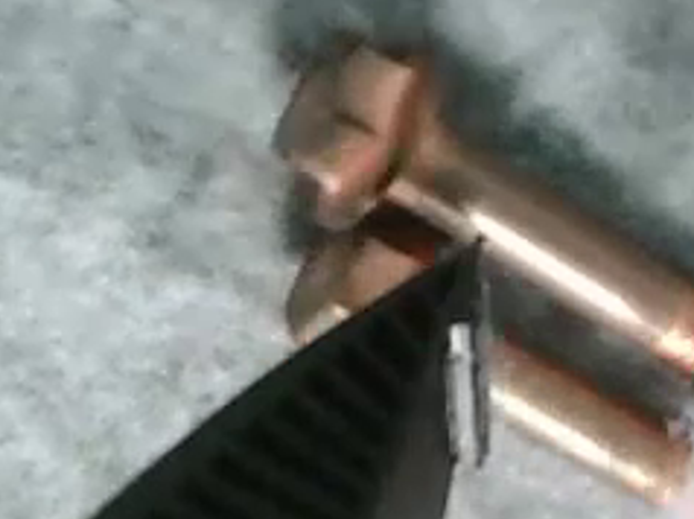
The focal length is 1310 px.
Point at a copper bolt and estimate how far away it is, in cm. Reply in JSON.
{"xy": [363, 129], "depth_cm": 13.3}
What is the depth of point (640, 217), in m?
0.152
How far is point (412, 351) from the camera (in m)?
0.118
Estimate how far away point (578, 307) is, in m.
0.149
